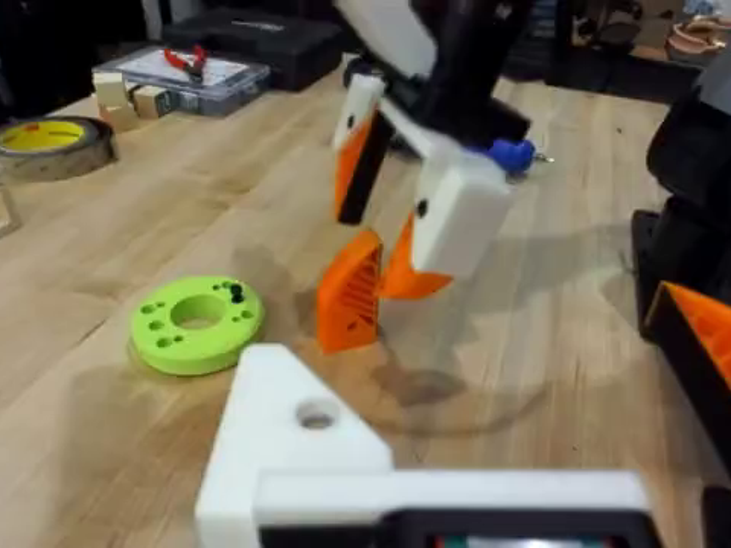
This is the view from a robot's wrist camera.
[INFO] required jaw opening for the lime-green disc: 0.084 metres
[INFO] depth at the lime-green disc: 0.405 metres
